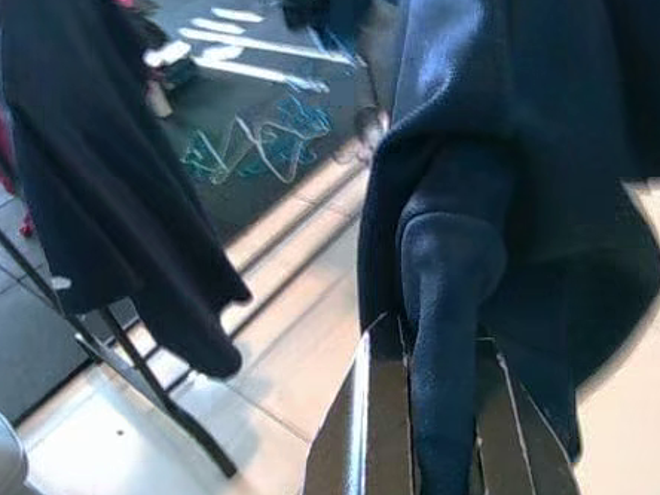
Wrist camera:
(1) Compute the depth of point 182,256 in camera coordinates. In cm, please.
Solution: ~94.0 cm
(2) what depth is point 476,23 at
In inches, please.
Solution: ~3.9 in
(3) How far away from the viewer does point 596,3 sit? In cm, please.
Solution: ~10.7 cm
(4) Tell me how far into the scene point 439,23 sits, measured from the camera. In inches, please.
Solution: ~4.2 in
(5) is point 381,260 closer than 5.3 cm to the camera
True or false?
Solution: false
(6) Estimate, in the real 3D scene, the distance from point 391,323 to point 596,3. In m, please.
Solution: ~0.071 m
